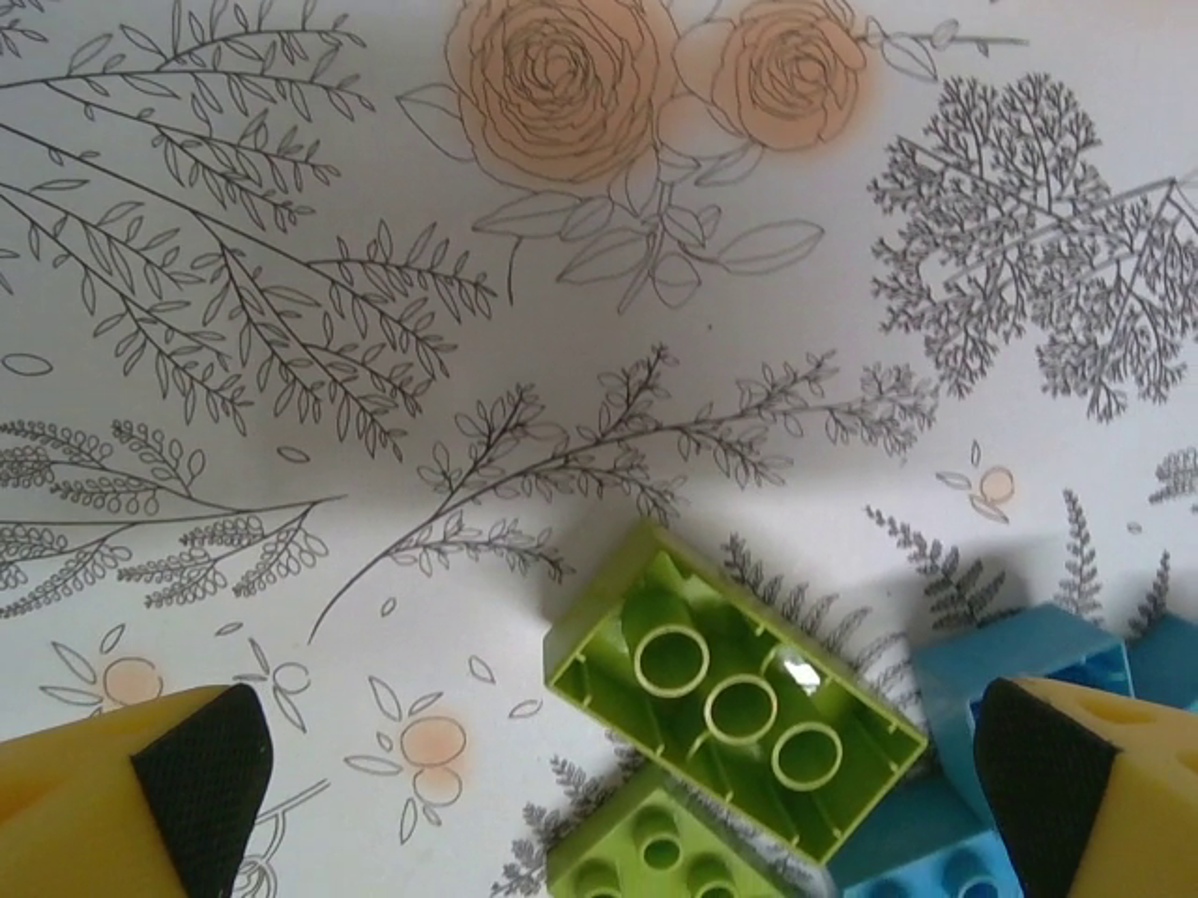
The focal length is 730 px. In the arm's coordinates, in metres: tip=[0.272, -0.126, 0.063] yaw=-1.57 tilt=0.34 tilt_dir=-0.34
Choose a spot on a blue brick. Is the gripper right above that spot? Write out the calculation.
Blue brick: pixel (1163, 659)
Going straight down, the gripper lands at: (595, 626)
Offset right in the picture ≈ 0.119 m
Offset up in the picture ≈ -0.019 m
Picture right, in the arm's axes = (cos(yaw), sin(yaw)) = (cos(-1.57), sin(-1.57)) = (0.001, -1.000)
Picture up, in the arm's axes = (-sin(yaw), cos(yaw)) = (1.000, 0.001)
Move = offset right * picture right + offset up * picture up = 0.119 * (0.001, -1.000) + (-0.019) * (1.000, 0.001) = (-0.019, -0.119) m
Goal = tip + move = (0.272, -0.126) + (-0.019, -0.119) = (0.253, -0.245) m
Distance to move = sqrt((-0.019)^2 + (-0.119)^2) = 0.121 m
Lined up (within 0.02 m)? 0.121 >= 0.02, so no
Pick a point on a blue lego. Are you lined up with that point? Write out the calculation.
Blue lego: pixel (1041, 640)
Going straight down, the gripper lands at: (595, 626)
Offset right in the picture ≈ 0.087 m
Offset up in the picture ≈ -0.011 m
Picture right, in the arm's axes = (cos(yaw), sin(yaw)) = (cos(-1.57), sin(-1.57)) = (0.001, -1.000)
Picture up, in the arm's axes = (-sin(yaw), cos(yaw)) = (1.000, 0.001)
Move = offset right * picture right + offset up * picture up = 0.087 * (0.001, -1.000) + (-0.011) * (1.000, 0.001) = (-0.011, -0.087) m
Goal = tip + move = (0.272, -0.126) + (-0.011, -0.087) = (0.261, -0.213) m
Distance to move = sqrt((-0.011)^2 + (-0.087)^2) = 0.088 m
Lined up (within 0.02 m)? 0.088 >= 0.02, so no
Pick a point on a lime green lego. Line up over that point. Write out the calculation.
Lime green lego: pixel (667, 653)
Going straight down, the gripper lands at: (595, 626)
Offset right in the picture ≈ 0.013 m
Offset up in the picture ≈ -0.008 m
Picture right, in the arm's axes = (cos(yaw), sin(yaw)) = (cos(-1.57), sin(-1.57)) = (0.001, -1.000)
Picture up, in the arm's axes = (-sin(yaw), cos(yaw)) = (1.000, 0.001)
Move = offset right * picture right + offset up * picture up = 0.013 * (0.001, -1.000) + (-0.008) * (1.000, 0.001) = (-0.008, -0.013) m
Goal = tip + move = (0.272, -0.126) + (-0.008, -0.013) = (0.264, -0.139) m
Distance to move = sqrt((-0.008)^2 + (-0.013)^2) = 0.015 m
Already lined up (within 0.02 m)? 0.015 < 0.02, so yes
